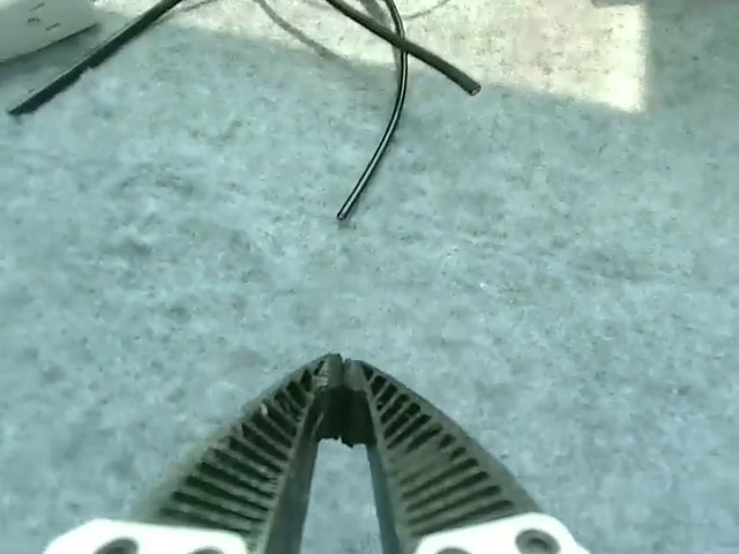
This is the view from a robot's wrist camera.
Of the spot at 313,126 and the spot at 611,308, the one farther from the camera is the spot at 313,126.
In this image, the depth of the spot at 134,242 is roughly 18.5 centimeters.
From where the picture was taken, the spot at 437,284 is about 18.6 centimeters away.
